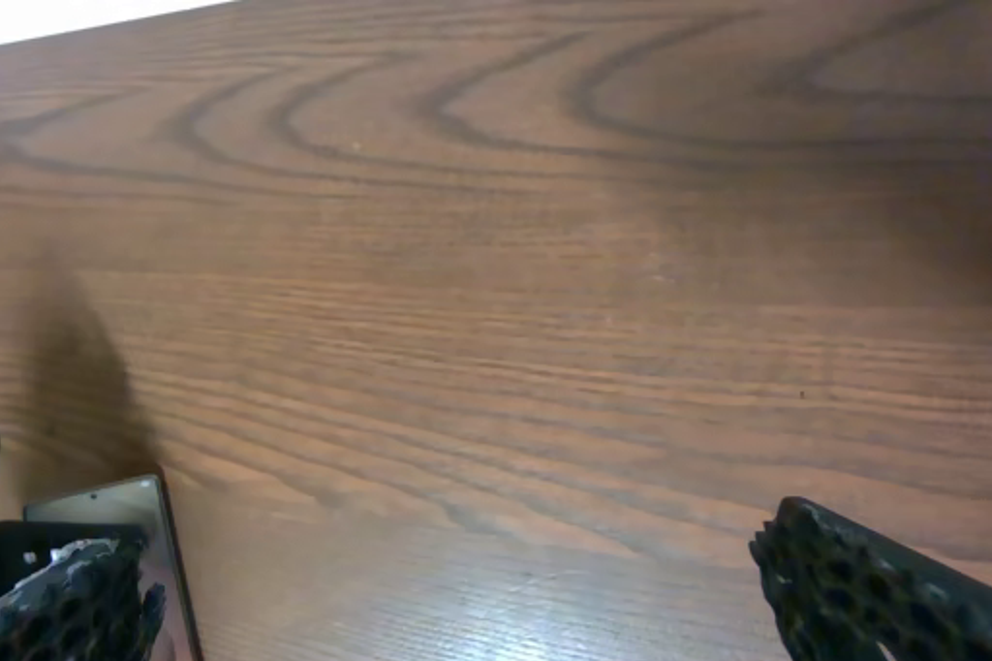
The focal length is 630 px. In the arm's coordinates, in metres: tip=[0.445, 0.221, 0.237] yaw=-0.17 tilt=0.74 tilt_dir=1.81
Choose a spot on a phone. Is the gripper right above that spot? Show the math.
Phone: pixel (126, 503)
Where the gripper would land: (596, 525)
Offset right in the image ≈ -0.294 m
Offset up in the image ≈ 0.009 m
Image right, in the arm's axes = (cos(yaw), sin(yaw)) = (cos(-0.17), sin(-0.17)) = (0.986, -0.169)
Image up, in the arm's axes = (-sin(yaw), cos(yaw)) = (0.169, 0.986)
Move = offset right × image right + offset up × image up = -0.294 × (0.986, -0.169) + 0.009 × (0.169, 0.986) = (-0.288, 0.059) m
Target = tip + move = (0.445, 0.221) + (-0.288, 0.059) = (0.157, 0.280) m
Length of the move = √((-0.288)² + 0.059²) = 0.294 m
Lined up (within 0.02 m)? 0.294 ≥ 0.02, so no
